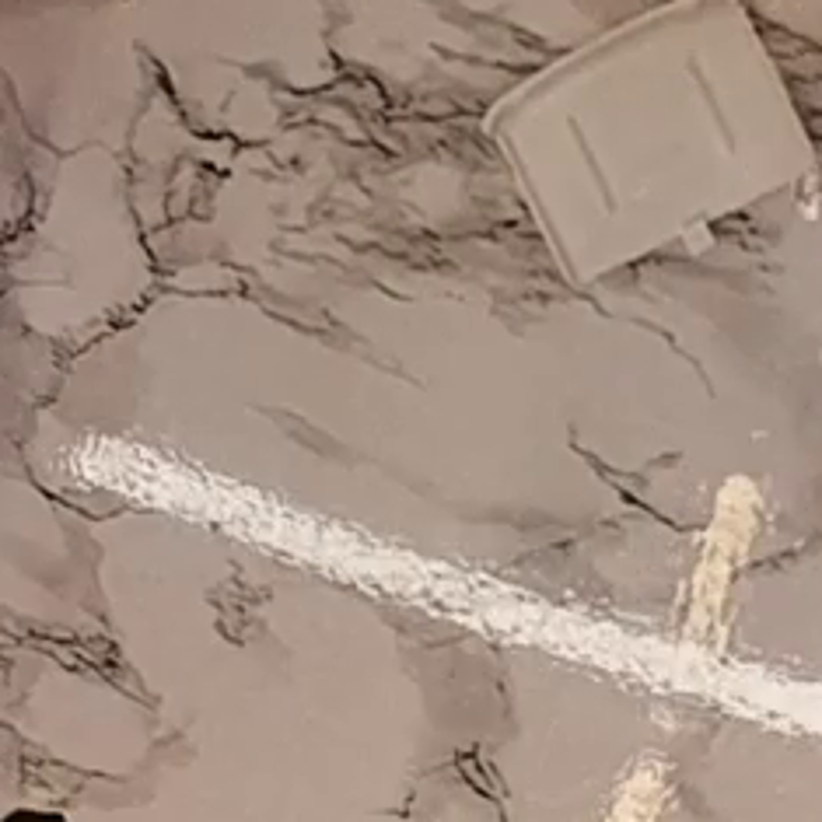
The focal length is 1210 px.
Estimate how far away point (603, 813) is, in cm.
22.3
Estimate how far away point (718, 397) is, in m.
0.207
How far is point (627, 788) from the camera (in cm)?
22.1
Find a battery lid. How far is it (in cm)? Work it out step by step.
Position in the image: (659, 127)
Opposite edges: (531, 204), (774, 74)
Apparent size = sqrt((774 - 531)^2 + (204 - 74)^2) = 276 px
Physical size: about 4.8 cm
Depth = focal length * physical size / apparent size = 1210 * 4.8 / 276 = 21.0 cm
